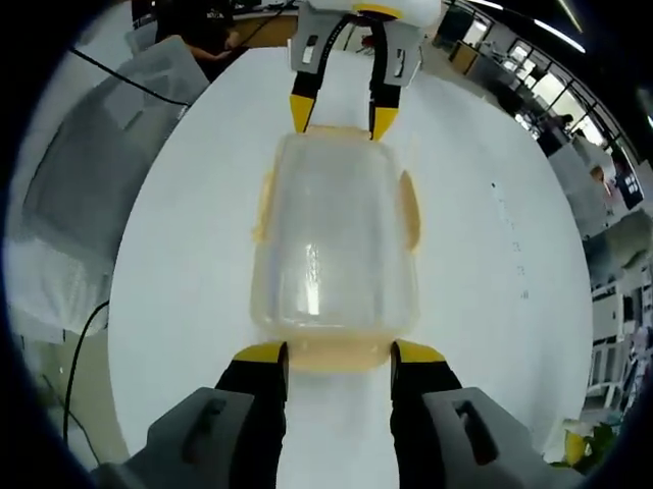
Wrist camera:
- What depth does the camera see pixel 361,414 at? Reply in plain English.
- The camera is 6.5 inches from pixel 361,414.
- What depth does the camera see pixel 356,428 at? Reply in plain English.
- The camera is 6.2 inches from pixel 356,428.
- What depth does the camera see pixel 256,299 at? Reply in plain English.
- The camera is 7.3 inches from pixel 256,299.
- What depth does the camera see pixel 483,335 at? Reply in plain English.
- The camera is 8.3 inches from pixel 483,335.
